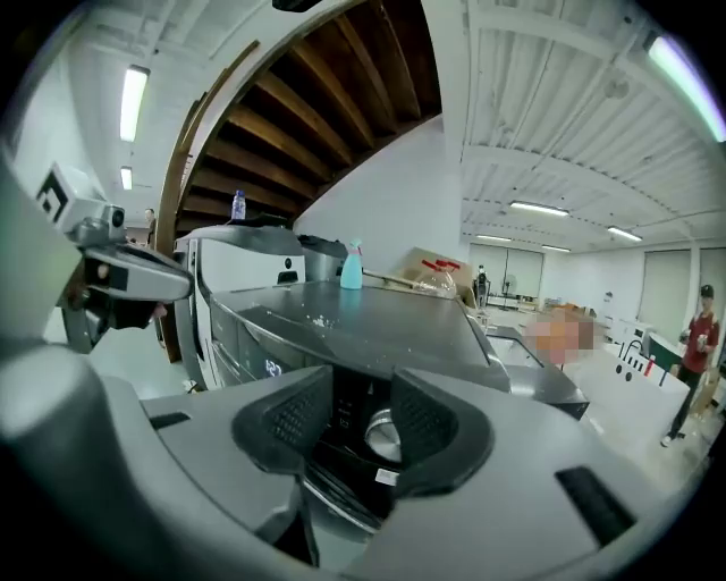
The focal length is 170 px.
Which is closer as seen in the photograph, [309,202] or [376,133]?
[376,133]

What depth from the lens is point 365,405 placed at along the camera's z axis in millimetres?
160

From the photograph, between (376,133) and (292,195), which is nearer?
(376,133)

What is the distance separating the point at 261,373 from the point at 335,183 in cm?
190.9

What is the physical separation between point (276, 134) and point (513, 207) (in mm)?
3648

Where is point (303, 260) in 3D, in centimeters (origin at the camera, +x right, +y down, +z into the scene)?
(-33.1, -14.0, 92.1)

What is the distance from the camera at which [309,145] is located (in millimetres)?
1230

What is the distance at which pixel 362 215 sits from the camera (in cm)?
167.6

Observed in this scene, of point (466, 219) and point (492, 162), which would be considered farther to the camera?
point (466, 219)

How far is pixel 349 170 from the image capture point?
1.593m

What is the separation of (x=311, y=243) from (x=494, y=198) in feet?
12.433

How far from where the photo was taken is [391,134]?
1360 millimetres

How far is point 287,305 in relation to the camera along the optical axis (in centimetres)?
34.3

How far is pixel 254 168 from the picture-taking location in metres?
1.095

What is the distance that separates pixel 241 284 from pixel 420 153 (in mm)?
1853

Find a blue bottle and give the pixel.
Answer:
[351,270]

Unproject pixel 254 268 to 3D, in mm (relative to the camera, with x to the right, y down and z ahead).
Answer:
(-422, -67, 604)

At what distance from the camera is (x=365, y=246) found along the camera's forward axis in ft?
5.647
